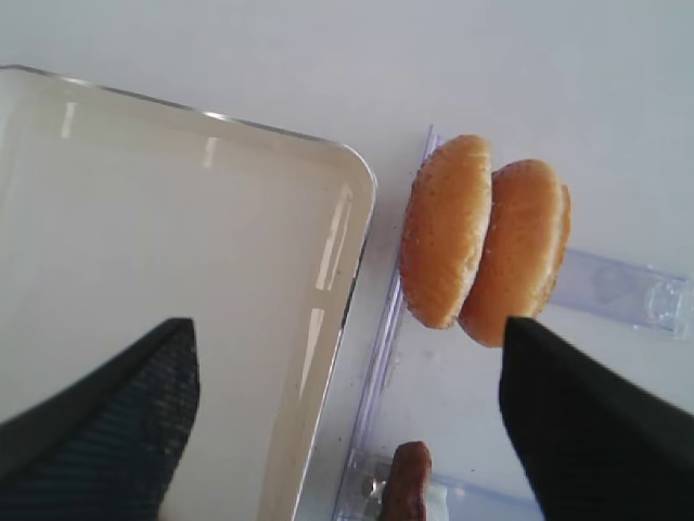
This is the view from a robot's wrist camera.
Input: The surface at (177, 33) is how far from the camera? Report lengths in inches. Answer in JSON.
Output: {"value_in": 13.2}
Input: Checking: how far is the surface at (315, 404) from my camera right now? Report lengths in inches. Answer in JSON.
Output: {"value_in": 12.5}
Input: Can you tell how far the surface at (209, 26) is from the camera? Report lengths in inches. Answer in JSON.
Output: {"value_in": 13.1}
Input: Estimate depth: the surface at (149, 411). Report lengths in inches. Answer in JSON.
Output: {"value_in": 3.8}
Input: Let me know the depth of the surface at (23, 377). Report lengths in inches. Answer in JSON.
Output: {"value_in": 13.1}
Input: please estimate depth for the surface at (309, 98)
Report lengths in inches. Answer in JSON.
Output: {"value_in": 12.9}
